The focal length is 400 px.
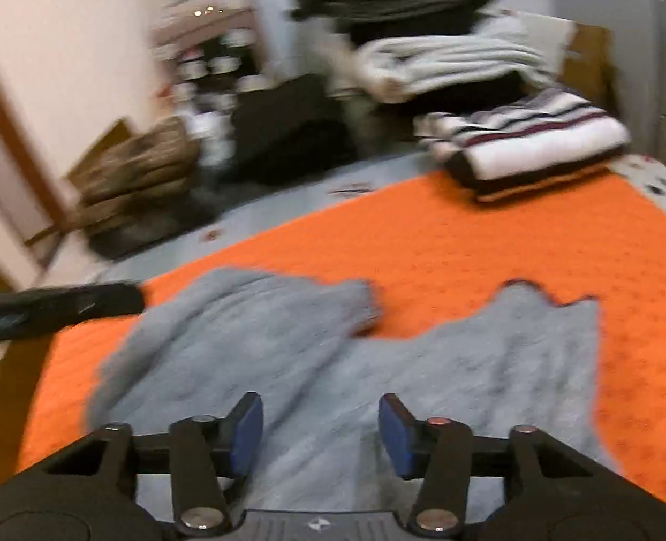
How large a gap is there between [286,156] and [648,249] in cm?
46.0

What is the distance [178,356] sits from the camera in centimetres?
25.3

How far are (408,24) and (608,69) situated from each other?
2.306 feet

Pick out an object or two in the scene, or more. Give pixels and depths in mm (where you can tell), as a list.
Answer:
- orange cloth [493,237]: 387 mm
- grey garment [332,371]

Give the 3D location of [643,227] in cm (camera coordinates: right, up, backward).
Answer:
(34.4, 5.7, -34.0)

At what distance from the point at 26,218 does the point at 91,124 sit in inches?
103.38

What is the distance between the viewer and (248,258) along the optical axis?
0.46 metres

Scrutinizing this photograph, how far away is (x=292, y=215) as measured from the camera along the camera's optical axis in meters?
0.51

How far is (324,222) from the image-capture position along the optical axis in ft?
1.57

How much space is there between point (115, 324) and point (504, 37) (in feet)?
2.27

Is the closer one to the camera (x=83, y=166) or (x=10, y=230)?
(x=83, y=166)

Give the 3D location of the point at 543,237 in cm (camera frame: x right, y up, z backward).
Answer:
(21.6, 3.8, -36.9)

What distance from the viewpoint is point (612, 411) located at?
0.721 ft

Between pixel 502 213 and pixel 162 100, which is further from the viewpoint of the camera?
pixel 162 100

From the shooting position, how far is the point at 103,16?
2.733 ft

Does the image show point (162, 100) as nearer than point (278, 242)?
No

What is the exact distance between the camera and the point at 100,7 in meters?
0.81

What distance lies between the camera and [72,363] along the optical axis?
40.0 cm
